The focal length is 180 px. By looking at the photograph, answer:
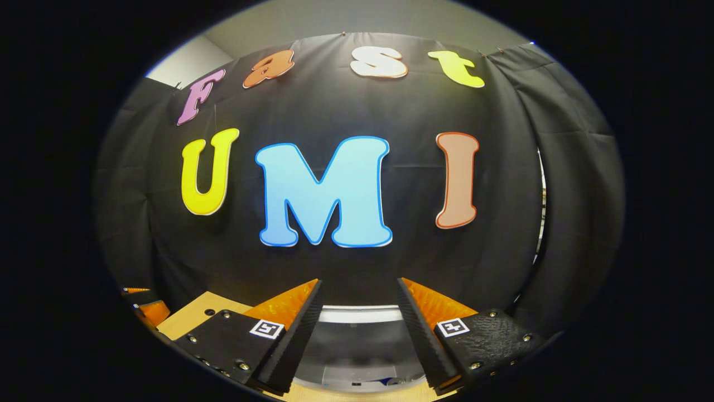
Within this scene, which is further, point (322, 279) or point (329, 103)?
point (322, 279)

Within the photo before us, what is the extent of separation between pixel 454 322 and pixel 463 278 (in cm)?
53.9

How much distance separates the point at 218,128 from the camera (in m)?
0.383

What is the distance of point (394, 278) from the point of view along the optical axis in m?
0.454

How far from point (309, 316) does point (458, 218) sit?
1.514ft

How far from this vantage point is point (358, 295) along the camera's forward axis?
18.09 inches

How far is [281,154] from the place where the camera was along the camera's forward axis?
0.404 meters

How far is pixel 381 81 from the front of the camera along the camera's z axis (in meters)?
0.391

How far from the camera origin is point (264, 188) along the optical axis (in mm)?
417

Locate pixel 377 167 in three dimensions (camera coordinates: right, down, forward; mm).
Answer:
(45, -104, 410)

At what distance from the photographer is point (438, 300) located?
0.100 metres

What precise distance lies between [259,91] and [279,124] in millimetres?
192

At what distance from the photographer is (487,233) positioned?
446mm

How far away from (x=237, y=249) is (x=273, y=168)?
12.01 inches

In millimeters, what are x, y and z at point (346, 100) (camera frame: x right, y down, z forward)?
(-33, -318, 396)

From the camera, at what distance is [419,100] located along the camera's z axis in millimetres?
396

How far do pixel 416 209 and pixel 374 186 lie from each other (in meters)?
0.125

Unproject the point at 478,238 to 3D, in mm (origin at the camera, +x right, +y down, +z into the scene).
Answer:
(368, 110, 449)

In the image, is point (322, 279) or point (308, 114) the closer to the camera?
point (308, 114)

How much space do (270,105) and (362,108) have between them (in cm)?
26.8
